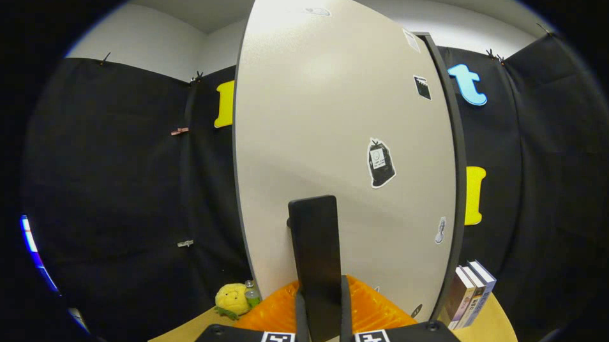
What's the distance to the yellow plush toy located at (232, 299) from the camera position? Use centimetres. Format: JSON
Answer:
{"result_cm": 57.4}
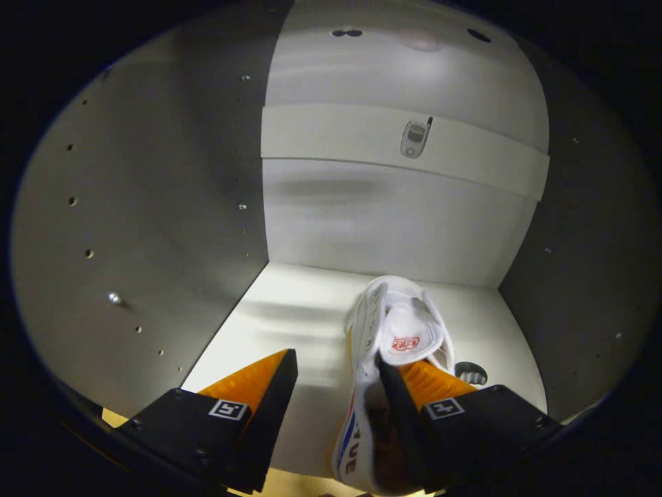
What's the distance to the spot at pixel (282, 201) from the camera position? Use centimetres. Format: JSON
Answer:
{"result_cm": 25.2}
